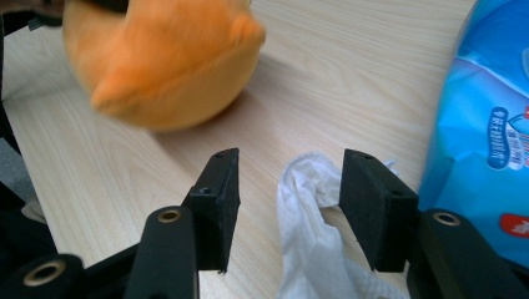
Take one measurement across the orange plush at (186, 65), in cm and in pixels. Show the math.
True span ≈ 11.9 cm
Edge pixels: (71, 65), (255, 65)
Span in the image = 255 - 71 = 184 px
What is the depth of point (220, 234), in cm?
7.2
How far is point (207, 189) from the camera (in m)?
0.075
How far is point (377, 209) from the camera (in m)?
0.075
